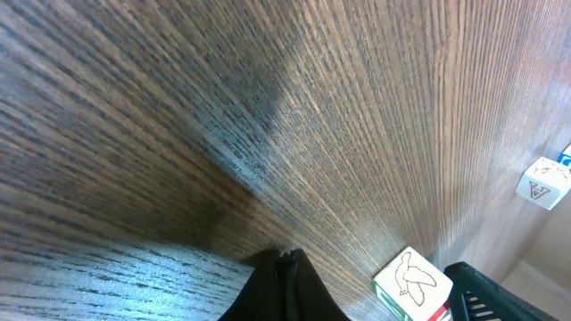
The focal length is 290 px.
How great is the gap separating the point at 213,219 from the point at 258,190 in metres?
0.014

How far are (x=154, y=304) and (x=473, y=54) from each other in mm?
135

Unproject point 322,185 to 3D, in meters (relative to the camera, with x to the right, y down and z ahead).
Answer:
(0.011, 0.008, 0.093)

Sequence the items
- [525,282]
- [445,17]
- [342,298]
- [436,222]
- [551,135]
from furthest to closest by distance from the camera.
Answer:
[525,282]
[551,135]
[436,222]
[342,298]
[445,17]

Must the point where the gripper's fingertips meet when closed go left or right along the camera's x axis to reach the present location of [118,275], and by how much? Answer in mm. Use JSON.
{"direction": "left", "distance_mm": 38}

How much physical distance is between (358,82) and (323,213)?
4.7 cm

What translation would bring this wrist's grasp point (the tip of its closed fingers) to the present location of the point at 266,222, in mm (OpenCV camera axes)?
(-5, -15, -8)

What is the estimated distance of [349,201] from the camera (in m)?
0.108

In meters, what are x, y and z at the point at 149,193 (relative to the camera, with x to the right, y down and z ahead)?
(-0.029, 0.007, 0.061)

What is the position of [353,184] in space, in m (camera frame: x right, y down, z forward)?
(0.024, 0.008, 0.104)

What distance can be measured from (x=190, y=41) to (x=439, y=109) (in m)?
0.099

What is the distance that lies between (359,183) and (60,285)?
8.9 cm

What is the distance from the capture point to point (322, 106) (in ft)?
0.250

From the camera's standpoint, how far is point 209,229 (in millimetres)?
75

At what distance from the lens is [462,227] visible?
0.764 feet

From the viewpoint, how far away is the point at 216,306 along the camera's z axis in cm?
9.4

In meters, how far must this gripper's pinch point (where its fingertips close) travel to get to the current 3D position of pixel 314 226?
0.017

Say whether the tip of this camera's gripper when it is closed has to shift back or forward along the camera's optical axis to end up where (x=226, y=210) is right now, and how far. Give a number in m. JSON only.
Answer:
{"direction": "back", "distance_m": 0.020}

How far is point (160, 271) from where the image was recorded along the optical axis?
0.073 m

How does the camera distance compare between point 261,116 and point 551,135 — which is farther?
point 551,135

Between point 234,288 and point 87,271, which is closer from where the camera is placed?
point 87,271

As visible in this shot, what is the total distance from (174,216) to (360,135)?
59mm

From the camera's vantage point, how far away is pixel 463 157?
15.5cm

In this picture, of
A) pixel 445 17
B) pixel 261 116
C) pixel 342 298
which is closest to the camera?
pixel 261 116

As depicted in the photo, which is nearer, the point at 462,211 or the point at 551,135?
the point at 462,211

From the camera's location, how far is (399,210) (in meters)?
0.140

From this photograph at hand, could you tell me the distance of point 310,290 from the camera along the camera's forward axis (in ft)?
0.215
